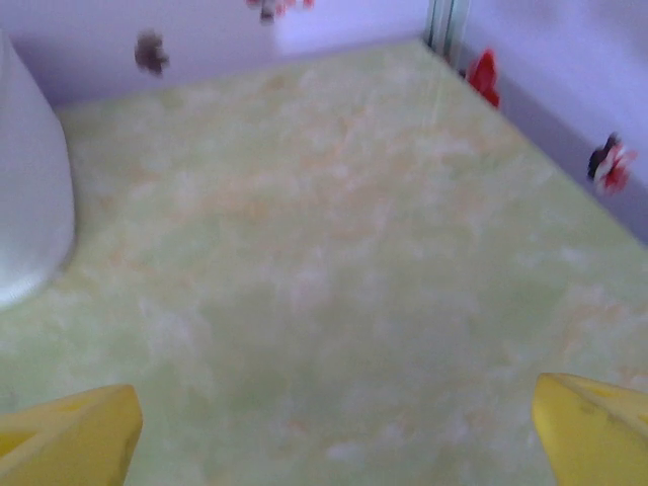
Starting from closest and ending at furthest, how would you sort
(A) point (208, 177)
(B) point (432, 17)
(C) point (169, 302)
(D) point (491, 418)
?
(D) point (491, 418) → (C) point (169, 302) → (A) point (208, 177) → (B) point (432, 17)

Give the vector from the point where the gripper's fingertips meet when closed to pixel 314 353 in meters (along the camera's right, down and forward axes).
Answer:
(-0.008, 0.020, 0.110)

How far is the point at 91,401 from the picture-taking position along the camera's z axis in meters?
0.081

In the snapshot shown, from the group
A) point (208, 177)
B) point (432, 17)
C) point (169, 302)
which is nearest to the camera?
point (169, 302)

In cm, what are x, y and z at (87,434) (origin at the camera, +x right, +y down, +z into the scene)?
(-4.7, 3.8, 7.7)

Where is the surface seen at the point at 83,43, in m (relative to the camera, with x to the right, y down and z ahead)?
(-0.227, -0.187, 0.363)

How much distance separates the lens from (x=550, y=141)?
358mm

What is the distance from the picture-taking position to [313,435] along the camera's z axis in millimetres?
177

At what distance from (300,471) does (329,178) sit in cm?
19.0

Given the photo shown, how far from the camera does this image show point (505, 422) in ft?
0.580

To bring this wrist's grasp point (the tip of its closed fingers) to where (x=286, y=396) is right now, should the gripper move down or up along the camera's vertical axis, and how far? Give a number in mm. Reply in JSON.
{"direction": "down", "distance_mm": 37}

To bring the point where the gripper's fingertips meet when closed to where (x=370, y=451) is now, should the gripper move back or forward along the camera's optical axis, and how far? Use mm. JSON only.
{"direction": "forward", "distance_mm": 79}

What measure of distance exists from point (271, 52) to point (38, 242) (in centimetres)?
30.2

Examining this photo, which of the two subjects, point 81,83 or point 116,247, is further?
point 81,83

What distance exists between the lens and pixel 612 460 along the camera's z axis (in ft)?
0.226

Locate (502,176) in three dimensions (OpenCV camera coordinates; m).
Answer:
(0.127, -0.048, 0.284)

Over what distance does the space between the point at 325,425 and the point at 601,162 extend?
0.301 meters

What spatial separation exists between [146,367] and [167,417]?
0.031 metres

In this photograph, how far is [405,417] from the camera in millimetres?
180

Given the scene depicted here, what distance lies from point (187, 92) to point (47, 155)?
0.163 meters

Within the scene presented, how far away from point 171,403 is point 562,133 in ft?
1.202

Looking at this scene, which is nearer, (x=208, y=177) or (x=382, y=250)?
(x=382, y=250)

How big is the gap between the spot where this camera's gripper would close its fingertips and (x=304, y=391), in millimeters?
104

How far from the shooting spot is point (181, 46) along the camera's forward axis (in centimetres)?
39.0

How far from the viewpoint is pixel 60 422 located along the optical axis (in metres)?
0.073

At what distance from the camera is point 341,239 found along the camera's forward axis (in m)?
0.252

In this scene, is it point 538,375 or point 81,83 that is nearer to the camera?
point 538,375
